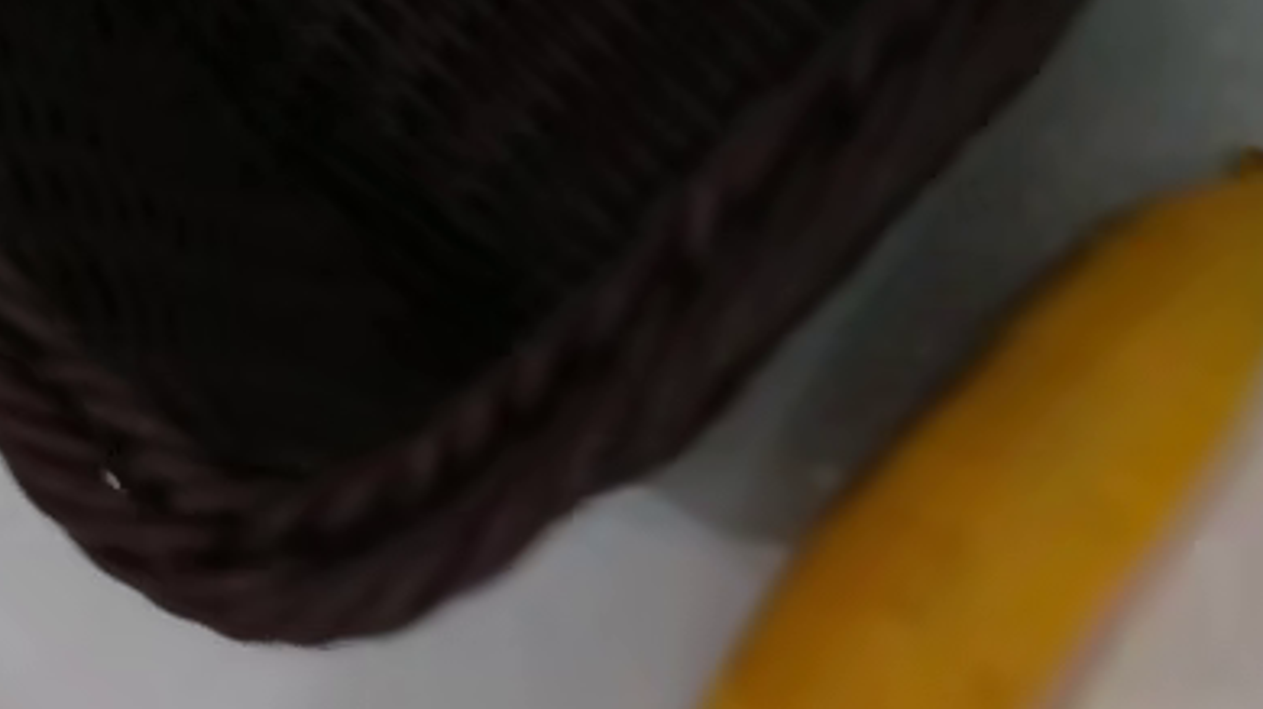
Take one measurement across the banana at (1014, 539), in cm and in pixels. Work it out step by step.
Physical span ≈ 3.5 cm
Endpoints: (891, 454), (1113, 607)
Span in pixels = √((1113 − 891)² + (607 − 454)²) = 270 px
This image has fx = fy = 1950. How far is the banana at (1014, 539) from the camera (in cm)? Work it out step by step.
Depth = focal length × physical span ÷ span in pixels = 1950 × 3.5 ÷ 270 = 25.3 cm
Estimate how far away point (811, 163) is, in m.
0.201
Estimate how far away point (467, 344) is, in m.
0.306
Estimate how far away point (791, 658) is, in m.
0.261
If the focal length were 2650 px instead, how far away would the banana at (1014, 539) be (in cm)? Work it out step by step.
Depth = focal length × physical span ÷ span in pixels = 2650 × 3.5 ÷ 270 = 34.4 cm
